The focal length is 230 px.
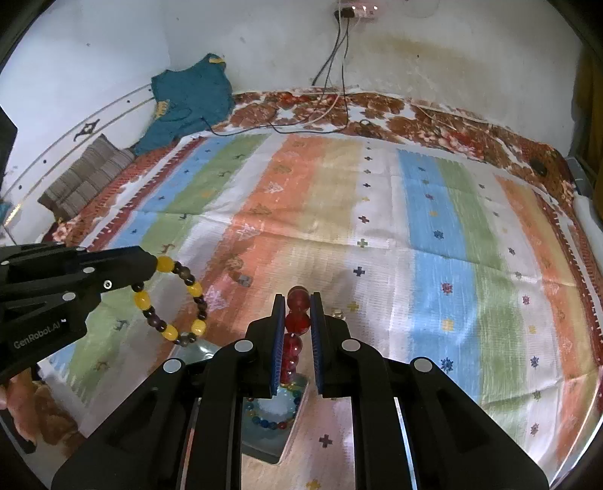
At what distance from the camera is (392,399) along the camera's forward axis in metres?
0.05

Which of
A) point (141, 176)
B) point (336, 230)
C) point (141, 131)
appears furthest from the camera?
point (141, 131)

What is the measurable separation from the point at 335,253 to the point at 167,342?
0.904ft

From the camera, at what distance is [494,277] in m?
0.29

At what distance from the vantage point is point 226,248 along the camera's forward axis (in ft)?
1.20

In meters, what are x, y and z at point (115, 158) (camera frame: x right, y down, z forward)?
(-0.678, -0.316, 0.600)

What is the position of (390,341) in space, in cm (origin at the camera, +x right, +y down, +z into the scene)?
(11.0, 11.9, 25.4)

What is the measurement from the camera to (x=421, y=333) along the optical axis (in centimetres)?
25.8

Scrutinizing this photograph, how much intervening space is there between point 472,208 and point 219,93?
3.368 ft

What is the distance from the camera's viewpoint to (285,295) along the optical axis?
31.1cm

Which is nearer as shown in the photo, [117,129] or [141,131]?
[117,129]

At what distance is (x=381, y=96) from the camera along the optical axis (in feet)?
2.45

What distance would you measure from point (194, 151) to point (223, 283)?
0.53 metres

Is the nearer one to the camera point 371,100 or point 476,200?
point 476,200

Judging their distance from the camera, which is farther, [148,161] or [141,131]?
[141,131]

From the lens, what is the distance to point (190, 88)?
2.594 ft

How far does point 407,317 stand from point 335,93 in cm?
89.6

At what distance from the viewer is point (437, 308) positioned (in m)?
0.28

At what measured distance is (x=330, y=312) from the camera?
0.29 meters

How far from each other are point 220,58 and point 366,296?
1191mm

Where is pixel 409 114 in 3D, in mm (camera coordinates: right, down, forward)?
(396, -480, 693)

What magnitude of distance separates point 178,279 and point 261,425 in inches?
9.62

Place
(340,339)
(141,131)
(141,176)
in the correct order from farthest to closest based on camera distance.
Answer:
(141,131)
(141,176)
(340,339)
